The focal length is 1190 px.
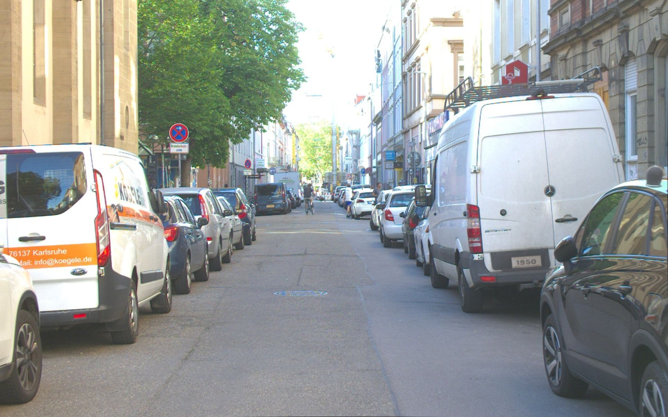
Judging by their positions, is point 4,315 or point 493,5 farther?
point 493,5

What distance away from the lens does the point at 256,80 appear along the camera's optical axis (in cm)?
5354

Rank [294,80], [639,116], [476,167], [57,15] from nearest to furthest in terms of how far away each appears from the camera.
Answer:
[476,167], [639,116], [57,15], [294,80]

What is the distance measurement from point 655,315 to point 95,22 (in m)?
31.2

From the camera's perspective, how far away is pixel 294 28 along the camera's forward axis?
183 ft

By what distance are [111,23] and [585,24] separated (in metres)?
16.4

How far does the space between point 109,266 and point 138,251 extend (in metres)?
0.66

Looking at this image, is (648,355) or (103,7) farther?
(103,7)

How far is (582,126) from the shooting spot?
1397cm

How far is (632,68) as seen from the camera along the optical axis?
2250 cm

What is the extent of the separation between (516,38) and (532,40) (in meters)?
2.78

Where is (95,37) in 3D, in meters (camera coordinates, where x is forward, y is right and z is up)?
(35.49, -7.02, 4.95)

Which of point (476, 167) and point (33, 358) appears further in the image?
point (476, 167)

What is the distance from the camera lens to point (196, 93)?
42298mm

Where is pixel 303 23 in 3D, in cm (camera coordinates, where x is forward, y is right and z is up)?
(5577, -134, 840)

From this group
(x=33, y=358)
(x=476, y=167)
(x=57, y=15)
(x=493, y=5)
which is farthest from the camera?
(x=493, y=5)

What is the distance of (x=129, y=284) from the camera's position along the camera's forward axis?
1105 cm

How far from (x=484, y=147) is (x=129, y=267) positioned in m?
4.79

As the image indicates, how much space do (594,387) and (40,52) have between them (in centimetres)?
2202

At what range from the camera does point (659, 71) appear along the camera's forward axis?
20.5m

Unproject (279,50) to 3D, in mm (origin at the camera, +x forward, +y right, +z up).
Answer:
(54578, -2409, 6991)

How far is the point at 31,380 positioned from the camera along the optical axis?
27.6ft

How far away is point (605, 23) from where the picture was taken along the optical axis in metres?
23.8
